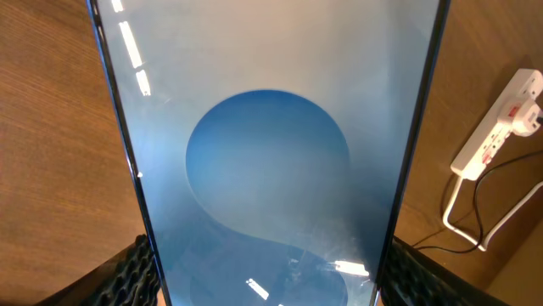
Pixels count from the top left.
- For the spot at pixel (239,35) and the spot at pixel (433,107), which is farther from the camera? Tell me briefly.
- The spot at pixel (433,107) is more distant.
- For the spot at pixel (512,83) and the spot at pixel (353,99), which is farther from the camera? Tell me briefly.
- The spot at pixel (512,83) is more distant.
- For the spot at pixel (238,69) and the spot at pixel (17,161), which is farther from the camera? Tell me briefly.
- The spot at pixel (17,161) is more distant.
